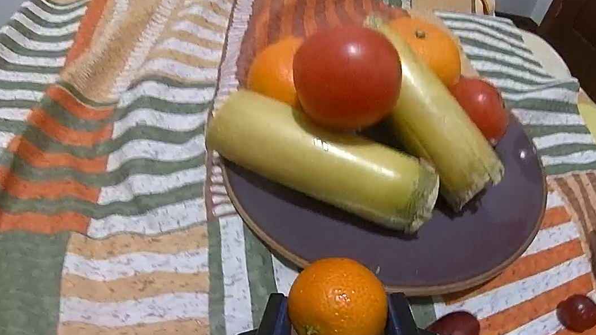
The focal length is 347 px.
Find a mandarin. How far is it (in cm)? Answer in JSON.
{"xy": [337, 306], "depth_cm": 10.5}
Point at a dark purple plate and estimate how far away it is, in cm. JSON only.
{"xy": [451, 258], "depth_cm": 16.1}
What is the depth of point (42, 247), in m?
0.133
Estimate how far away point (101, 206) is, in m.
0.165
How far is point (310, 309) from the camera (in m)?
0.105
